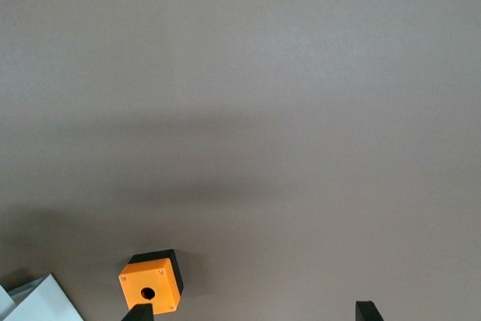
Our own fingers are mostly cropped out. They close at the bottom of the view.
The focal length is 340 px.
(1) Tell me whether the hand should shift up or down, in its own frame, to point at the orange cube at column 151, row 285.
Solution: down
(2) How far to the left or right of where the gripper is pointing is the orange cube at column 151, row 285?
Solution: left: 0.177 metres
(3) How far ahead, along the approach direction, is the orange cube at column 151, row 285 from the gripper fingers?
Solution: approx. 0.344 metres
